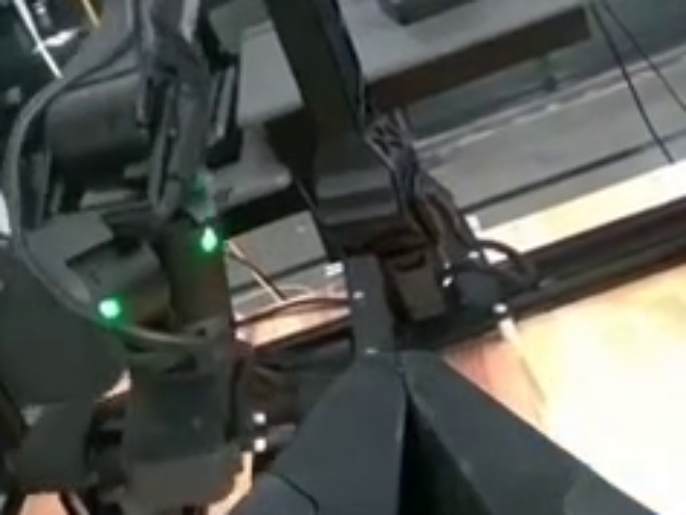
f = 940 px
1. The spot at pixel (600, 406) is how far from the camera? (Unit: cm)
The camera depth at the spot at pixel (600, 406) is 61.7 centimeters.
2. Find the depth of the spot at pixel (458, 166). (Unit: cm)
By my estimate, the spot at pixel (458, 166) is 344.9 centimeters from the camera.
3. does the spot at pixel (143, 4) sit further than 30 centimeters away from the lens
Reply YES or NO.
YES.
4. Compared with the spot at pixel (536, 41), is the spot at pixel (302, 490) farther from the camera? Reply YES or NO.
NO.
5. Which is farther away in this picture, the spot at pixel (600, 461) or the spot at pixel (65, 102)?
From the camera's viewpoint, the farther of the spot at pixel (600, 461) and the spot at pixel (65, 102) is the spot at pixel (600, 461).
6. what is distance between the spot at pixel (65, 102) and the spot at pixel (600, 461)
(Unit: cm)
As the crow flies, the spot at pixel (65, 102) to the spot at pixel (600, 461) is 36.9 centimeters.
7. How far is the spot at pixel (600, 406) located from the spot at pixel (143, 4)? (Unit: cm)
The actual distance between the spot at pixel (600, 406) and the spot at pixel (143, 4) is close to 38.0 centimeters.
